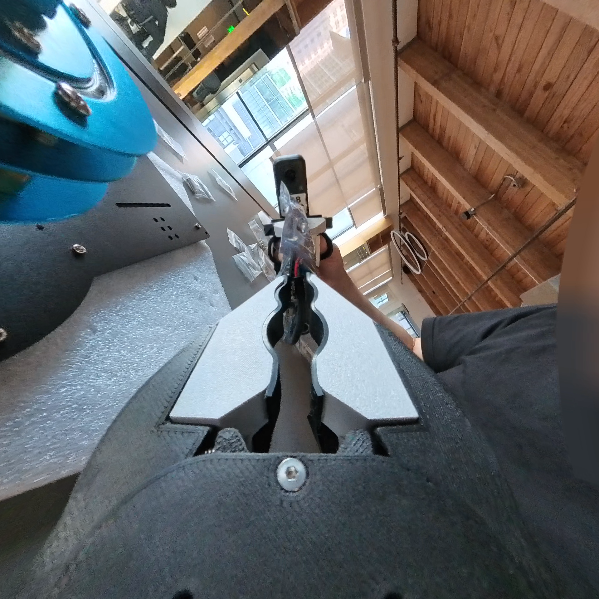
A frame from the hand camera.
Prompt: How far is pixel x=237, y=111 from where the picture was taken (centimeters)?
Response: Roughly 341.6 cm.

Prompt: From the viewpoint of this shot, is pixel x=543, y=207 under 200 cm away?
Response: no

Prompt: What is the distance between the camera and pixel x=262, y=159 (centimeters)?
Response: 410.7 cm or so.

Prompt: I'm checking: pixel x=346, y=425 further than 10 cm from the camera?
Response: no

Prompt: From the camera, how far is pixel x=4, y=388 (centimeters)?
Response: 7.8 cm.

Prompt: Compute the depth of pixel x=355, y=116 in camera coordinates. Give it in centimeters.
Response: It's roughly 392.3 cm from the lens.

